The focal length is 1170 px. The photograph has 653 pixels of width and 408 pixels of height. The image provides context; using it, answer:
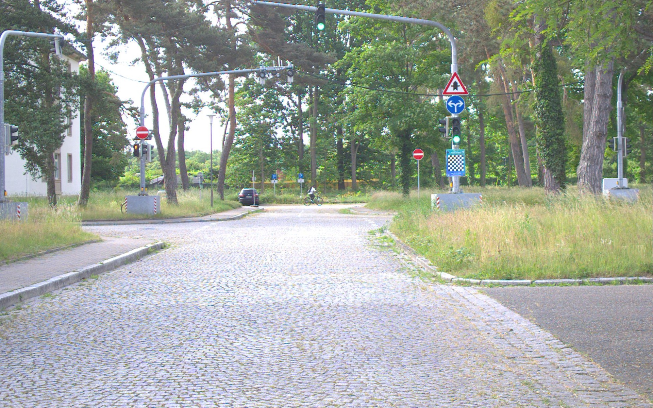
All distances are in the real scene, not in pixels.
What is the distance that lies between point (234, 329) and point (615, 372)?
4.03 metres

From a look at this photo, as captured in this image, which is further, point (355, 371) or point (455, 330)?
point (455, 330)

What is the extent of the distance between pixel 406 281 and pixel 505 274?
1.55 m

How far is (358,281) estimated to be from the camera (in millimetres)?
17738

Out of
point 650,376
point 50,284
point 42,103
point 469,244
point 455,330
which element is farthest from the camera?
point 42,103

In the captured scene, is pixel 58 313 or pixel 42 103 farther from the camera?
pixel 42 103

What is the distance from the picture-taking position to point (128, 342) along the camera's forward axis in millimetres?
11108

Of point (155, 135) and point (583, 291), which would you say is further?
point (155, 135)

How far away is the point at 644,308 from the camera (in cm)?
1368

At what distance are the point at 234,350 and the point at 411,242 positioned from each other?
18997mm

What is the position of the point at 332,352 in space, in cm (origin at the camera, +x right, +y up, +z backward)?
(7, -135, -1040)

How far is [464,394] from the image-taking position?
845 centimetres

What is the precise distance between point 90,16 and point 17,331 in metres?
51.5

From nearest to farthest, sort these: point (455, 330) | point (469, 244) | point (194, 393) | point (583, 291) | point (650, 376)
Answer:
point (194, 393) < point (650, 376) < point (455, 330) < point (583, 291) < point (469, 244)

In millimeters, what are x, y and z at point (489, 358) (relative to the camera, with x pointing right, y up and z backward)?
(1471, -1405, -10392)

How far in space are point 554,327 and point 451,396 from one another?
14.0 ft

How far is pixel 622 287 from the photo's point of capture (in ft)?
55.6

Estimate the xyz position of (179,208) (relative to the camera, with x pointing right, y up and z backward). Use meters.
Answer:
(-7.13, -0.42, -57.16)

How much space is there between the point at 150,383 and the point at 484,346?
364 centimetres

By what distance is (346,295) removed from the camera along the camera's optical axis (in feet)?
50.9

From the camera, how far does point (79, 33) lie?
5238 centimetres

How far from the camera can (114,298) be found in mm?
15900

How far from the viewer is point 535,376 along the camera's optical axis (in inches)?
377
